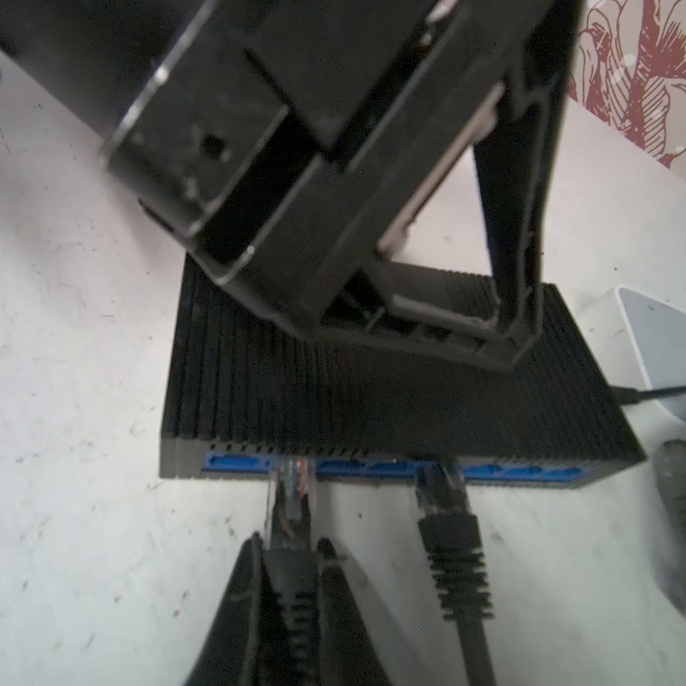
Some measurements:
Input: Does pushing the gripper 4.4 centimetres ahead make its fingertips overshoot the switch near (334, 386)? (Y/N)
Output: Y
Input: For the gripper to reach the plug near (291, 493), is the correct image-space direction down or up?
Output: Up
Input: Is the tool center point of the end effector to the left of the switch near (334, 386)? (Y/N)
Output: Y
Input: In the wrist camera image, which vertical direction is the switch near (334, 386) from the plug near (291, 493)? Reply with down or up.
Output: Up
